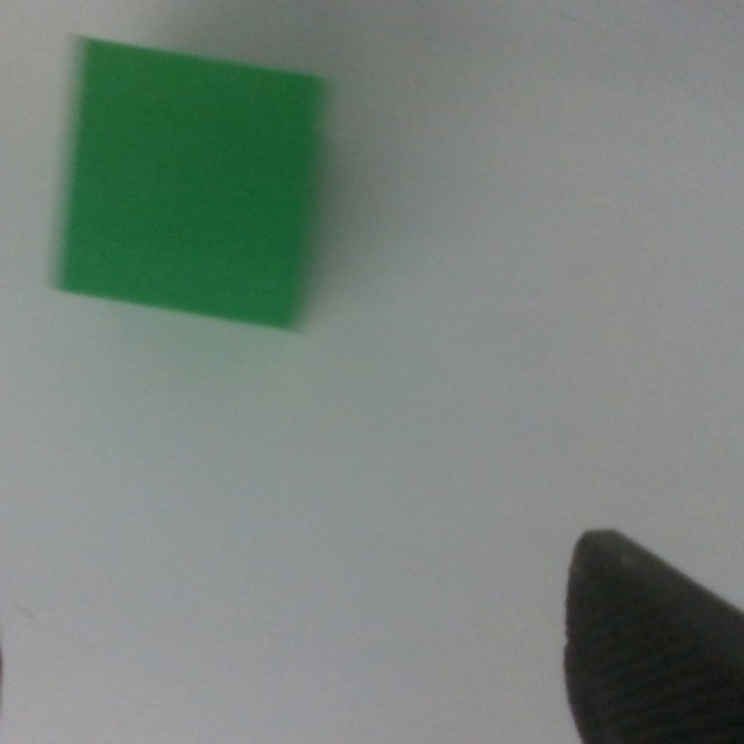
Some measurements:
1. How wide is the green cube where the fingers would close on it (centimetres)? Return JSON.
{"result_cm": 5.0}
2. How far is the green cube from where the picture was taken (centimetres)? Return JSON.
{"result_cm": 18.6}
